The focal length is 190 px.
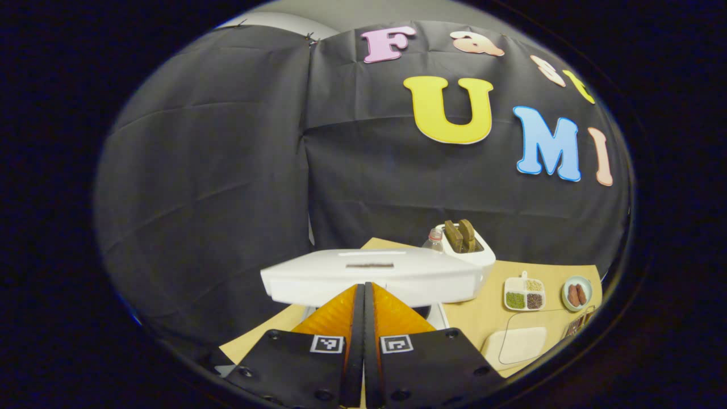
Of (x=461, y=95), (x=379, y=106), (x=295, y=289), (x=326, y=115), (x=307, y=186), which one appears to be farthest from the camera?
(x=307, y=186)

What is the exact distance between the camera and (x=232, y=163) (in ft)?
1.861

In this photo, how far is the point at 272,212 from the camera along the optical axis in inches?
30.07

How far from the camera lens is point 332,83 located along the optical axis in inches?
28.32

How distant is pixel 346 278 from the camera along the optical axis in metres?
0.161

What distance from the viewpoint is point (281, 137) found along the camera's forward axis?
0.742m

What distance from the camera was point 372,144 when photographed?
735 mm

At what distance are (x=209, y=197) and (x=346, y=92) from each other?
2.632 ft

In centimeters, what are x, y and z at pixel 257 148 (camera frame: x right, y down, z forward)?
(-47.1, -29.5, 65.0)

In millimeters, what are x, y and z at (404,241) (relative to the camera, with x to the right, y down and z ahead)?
(184, 174, 811)

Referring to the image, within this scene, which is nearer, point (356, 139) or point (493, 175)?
point (493, 175)

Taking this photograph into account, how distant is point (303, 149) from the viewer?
863mm

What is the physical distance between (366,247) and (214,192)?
69.8 cm

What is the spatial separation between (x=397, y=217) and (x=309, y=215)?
50.5 centimetres

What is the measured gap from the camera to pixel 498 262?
1.773 feet

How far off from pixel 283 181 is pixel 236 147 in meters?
0.299

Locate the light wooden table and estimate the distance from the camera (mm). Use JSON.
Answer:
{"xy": [483, 318], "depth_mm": 318}

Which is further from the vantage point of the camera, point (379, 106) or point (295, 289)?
point (379, 106)
